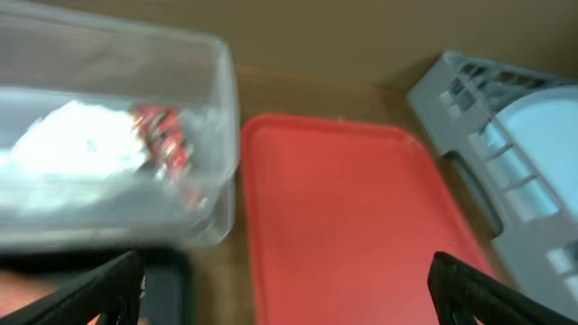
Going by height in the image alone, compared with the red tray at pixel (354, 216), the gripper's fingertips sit lower.
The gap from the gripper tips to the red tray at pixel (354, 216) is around 11 in.
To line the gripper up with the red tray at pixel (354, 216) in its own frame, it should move 3 in right and 6 in down.
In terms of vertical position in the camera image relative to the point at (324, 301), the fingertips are further up.
